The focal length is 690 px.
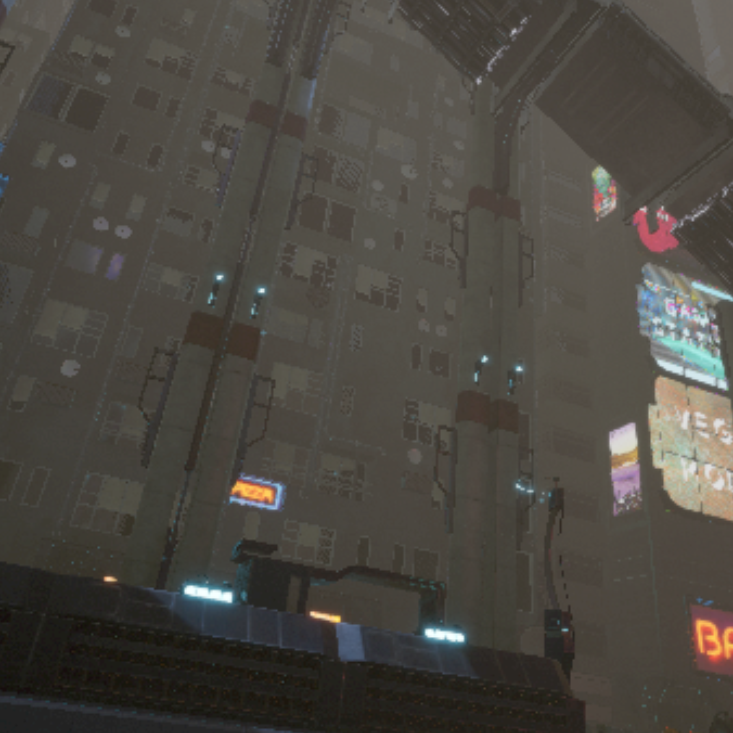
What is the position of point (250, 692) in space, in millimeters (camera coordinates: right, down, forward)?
(-2308, 6409, 14381)

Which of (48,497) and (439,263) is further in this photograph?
(439,263)

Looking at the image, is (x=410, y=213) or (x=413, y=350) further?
(x=410, y=213)

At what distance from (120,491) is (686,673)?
24.0 metres

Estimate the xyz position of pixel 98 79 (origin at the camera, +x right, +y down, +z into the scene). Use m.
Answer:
(-11.40, -12.32, 28.63)

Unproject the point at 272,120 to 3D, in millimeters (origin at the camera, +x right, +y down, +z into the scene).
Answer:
(-3417, -8998, 24483)

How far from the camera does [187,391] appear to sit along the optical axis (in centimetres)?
1974

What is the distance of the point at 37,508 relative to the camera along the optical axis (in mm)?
23521

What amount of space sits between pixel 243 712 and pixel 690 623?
915 inches

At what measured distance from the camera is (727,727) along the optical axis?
22.0 metres

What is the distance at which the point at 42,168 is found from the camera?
26416mm

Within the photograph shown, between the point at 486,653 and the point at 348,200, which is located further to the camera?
the point at 348,200

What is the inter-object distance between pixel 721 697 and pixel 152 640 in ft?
86.3

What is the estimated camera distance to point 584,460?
36.4 metres

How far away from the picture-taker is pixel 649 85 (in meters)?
25.3

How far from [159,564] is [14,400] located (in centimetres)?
1031

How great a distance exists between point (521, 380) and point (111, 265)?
18361mm

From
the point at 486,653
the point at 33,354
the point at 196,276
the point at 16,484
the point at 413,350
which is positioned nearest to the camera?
the point at 486,653

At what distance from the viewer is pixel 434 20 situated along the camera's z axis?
25.5 meters

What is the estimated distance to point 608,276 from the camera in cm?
3957

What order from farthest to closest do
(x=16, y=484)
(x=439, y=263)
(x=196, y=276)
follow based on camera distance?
1. (x=439, y=263)
2. (x=196, y=276)
3. (x=16, y=484)

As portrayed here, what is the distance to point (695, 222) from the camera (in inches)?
1050

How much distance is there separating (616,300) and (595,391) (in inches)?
205
